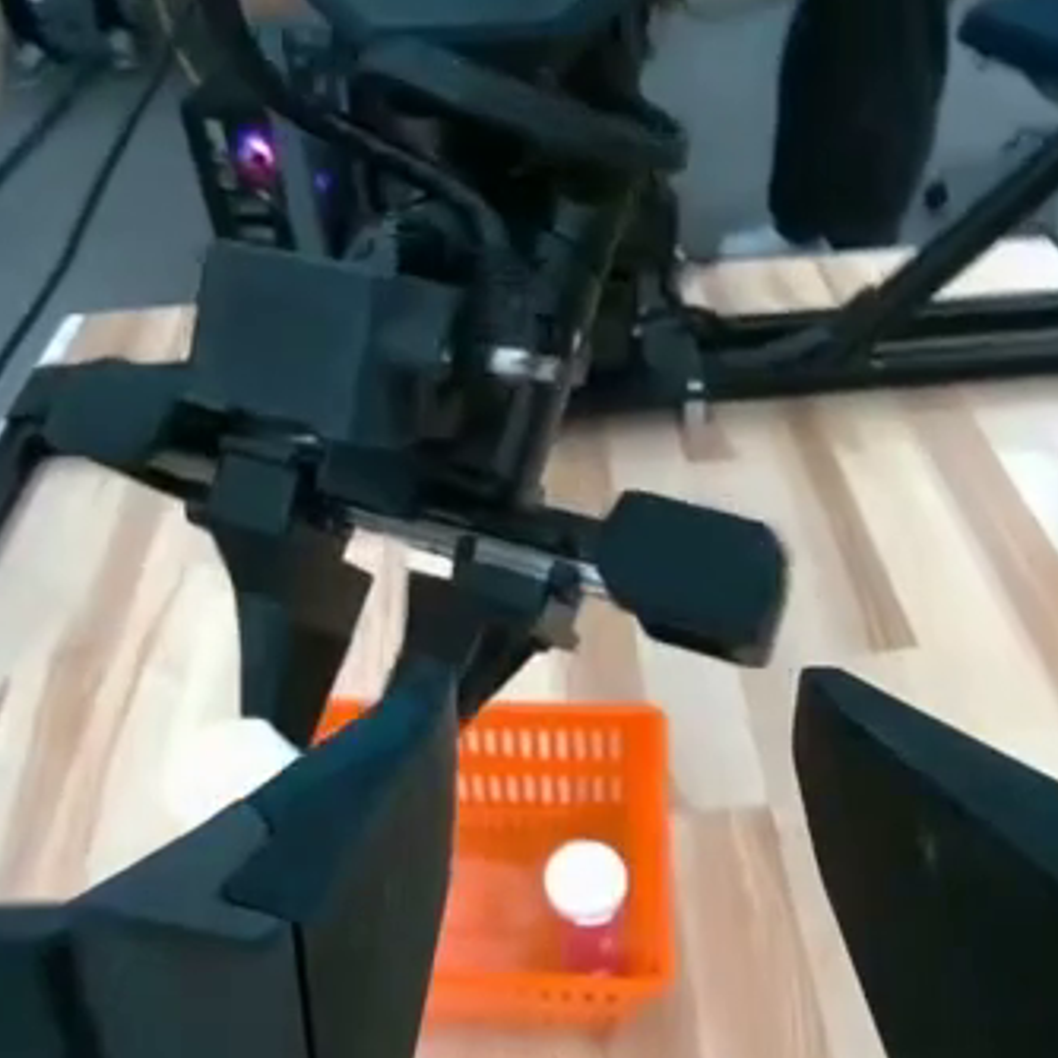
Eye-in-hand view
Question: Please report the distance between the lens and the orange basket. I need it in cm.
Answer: 41 cm

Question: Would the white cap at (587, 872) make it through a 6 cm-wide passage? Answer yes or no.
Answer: yes

